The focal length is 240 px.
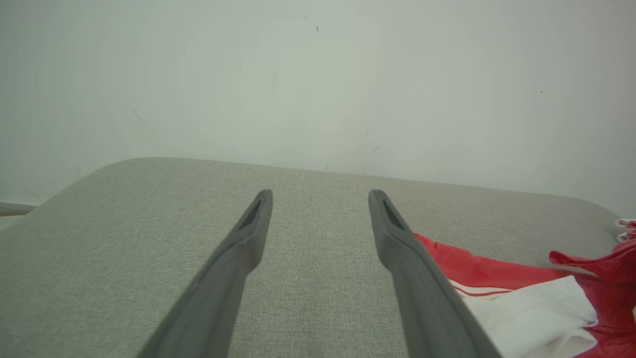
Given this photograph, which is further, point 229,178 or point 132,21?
point 132,21

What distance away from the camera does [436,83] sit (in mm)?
544

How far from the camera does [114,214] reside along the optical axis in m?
0.29

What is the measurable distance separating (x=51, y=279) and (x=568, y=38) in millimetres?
954

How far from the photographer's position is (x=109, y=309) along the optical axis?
19.0 cm

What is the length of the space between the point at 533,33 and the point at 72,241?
2.851 feet

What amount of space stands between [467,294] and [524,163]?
0.63 meters

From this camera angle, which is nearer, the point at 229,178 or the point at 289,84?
the point at 229,178

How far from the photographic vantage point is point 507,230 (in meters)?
0.34

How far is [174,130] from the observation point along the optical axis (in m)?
0.57

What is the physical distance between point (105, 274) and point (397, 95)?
0.58 m

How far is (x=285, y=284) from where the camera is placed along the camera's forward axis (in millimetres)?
224

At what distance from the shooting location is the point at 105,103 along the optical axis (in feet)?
1.77

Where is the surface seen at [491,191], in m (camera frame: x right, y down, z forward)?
(0.345, 0.038, 0.467)

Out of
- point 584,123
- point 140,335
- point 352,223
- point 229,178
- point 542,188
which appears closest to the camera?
point 140,335

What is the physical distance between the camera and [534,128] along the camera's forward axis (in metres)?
0.60

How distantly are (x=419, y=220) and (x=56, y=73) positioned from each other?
2.604 feet

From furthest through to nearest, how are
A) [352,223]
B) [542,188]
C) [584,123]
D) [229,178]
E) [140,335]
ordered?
[542,188] > [584,123] > [229,178] > [352,223] > [140,335]

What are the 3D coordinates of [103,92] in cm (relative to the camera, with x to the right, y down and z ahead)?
(-48.0, -18.0, 53.1)

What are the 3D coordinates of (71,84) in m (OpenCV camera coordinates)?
(-0.550, -0.197, 0.519)

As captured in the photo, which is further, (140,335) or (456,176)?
(456,176)

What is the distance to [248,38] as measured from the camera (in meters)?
0.49

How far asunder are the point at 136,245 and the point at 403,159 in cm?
57.2
